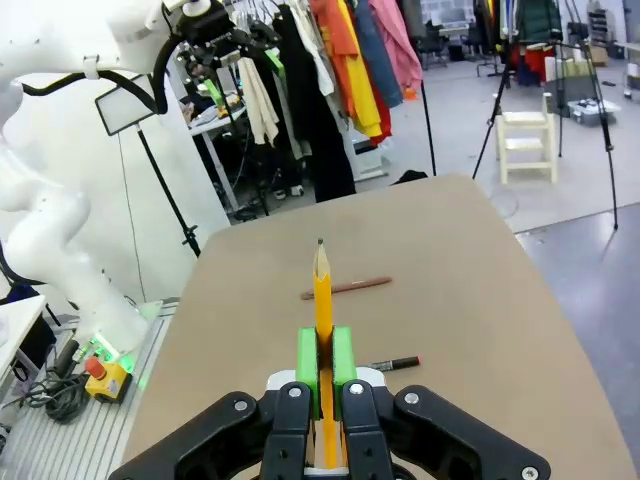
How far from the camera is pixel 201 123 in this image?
2592 mm

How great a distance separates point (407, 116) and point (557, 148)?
196.1cm

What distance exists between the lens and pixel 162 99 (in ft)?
1.67

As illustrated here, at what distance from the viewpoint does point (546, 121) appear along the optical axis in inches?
85.06

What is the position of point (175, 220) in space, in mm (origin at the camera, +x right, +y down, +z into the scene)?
(-761, -143, 1802)

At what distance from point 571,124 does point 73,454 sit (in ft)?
13.88

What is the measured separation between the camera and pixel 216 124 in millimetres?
2553

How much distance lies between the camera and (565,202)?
6.632ft

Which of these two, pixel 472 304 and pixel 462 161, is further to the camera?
pixel 462 161

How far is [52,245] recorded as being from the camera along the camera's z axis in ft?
1.92

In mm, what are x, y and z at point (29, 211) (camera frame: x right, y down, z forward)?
(-619, -77, 593)

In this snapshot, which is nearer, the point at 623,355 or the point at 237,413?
the point at 237,413

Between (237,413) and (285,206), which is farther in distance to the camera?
(285,206)

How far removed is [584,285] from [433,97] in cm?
376.7

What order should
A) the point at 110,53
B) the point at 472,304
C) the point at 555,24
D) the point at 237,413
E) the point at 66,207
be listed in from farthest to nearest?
the point at 555,24, the point at 66,207, the point at 110,53, the point at 472,304, the point at 237,413

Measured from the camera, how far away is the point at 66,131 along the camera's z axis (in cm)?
141.2

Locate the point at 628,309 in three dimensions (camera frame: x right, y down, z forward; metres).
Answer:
(1.460, 0.293, 1.257)

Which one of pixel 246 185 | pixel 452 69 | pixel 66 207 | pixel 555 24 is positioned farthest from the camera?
pixel 452 69

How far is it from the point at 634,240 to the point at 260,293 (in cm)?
216.1

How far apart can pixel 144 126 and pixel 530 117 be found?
253.9 cm

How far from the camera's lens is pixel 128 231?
1.74 m

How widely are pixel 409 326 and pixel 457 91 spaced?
16.456 ft

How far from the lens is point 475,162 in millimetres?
2679
